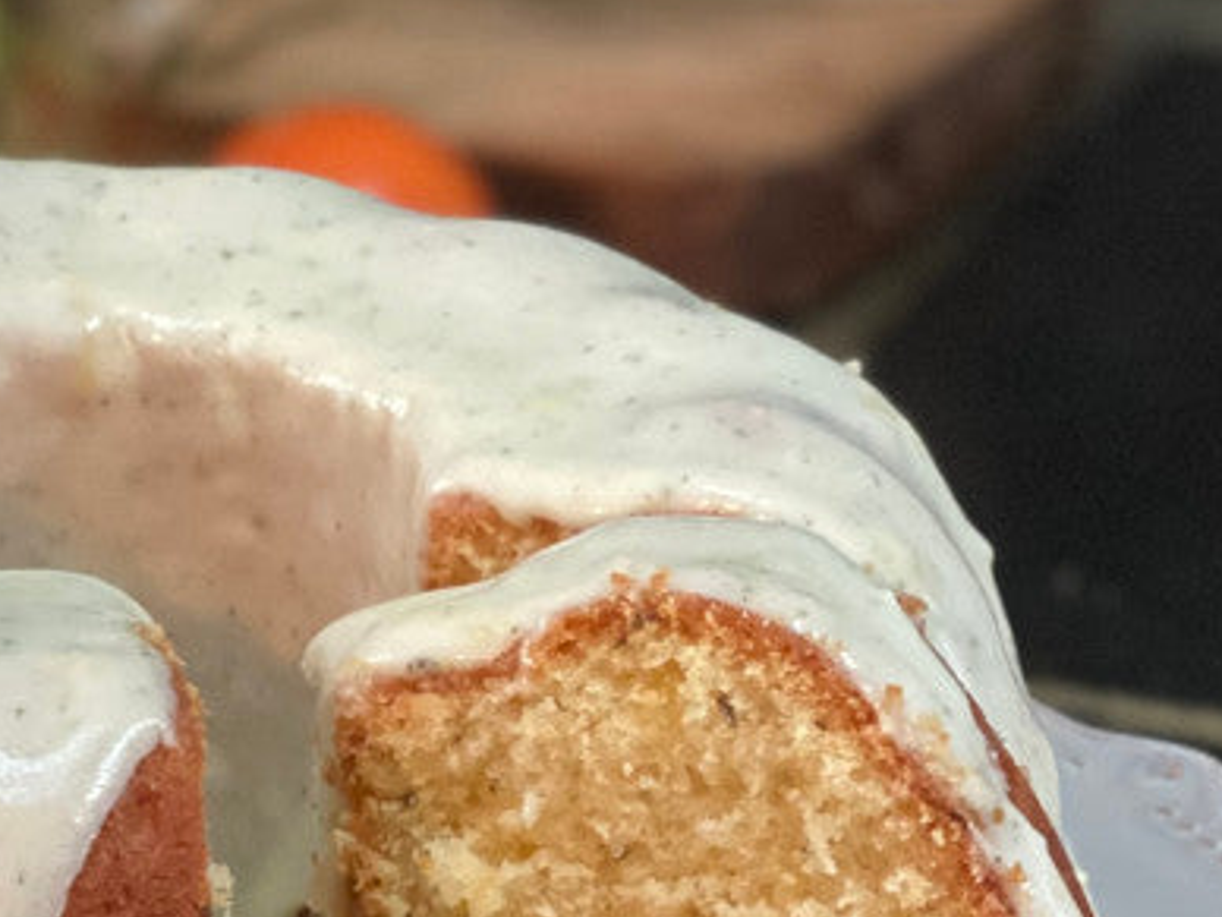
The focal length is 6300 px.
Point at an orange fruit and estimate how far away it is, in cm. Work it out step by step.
Location: (363, 155)
Opposite edges: (228, 130), (496, 193)
Size in pixels = sqrt((496 - 228)^2 + (193 - 130)^2) = 275 px
True size ≈ 4.9 cm
Distance from the camera = focal length * true size / size in pixels = 6300 * 4.9 / 275 = 112.3 cm
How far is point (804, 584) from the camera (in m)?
0.732
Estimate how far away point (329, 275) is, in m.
0.814
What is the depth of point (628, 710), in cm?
72.7
